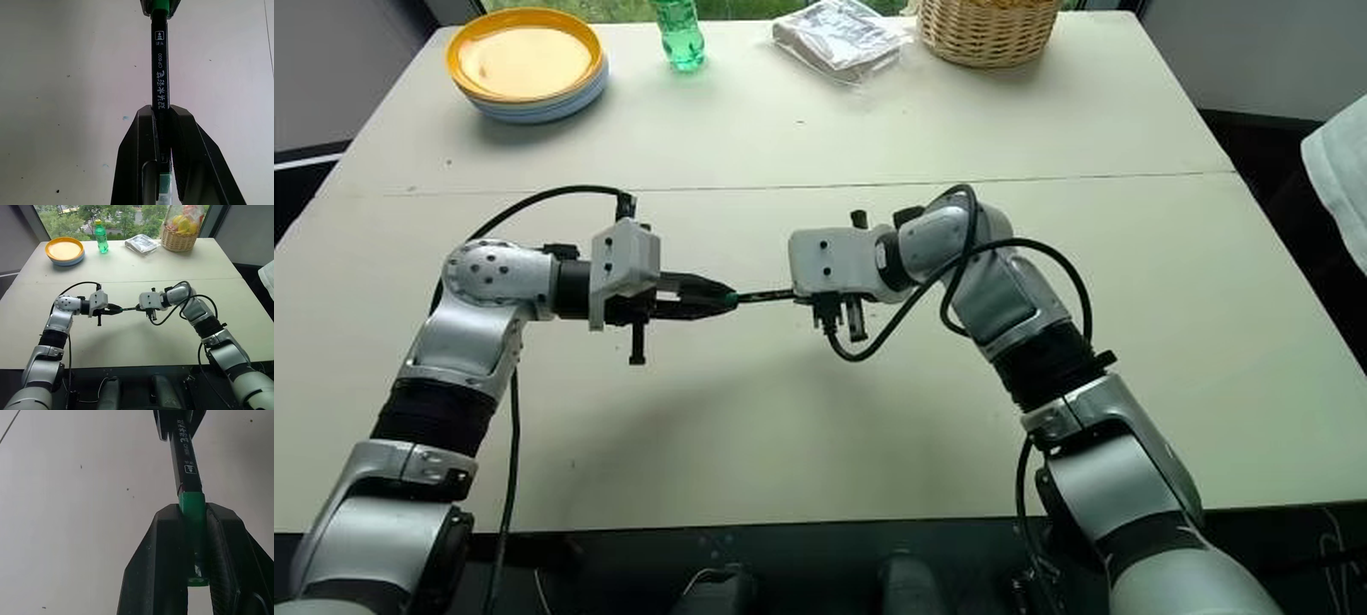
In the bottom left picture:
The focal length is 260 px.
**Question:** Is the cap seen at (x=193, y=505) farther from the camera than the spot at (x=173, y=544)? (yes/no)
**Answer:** yes

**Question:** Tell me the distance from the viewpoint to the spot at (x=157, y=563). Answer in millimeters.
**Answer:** About 64 mm from the camera.

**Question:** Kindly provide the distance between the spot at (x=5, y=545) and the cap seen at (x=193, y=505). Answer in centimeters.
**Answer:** About 13.6 cm apart.

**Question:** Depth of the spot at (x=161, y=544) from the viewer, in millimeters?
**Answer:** Maybe 68 mm.

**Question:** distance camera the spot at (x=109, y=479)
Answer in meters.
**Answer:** 0.181 m from the camera.

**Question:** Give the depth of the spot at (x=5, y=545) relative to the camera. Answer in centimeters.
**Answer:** 17.8 cm from the camera.

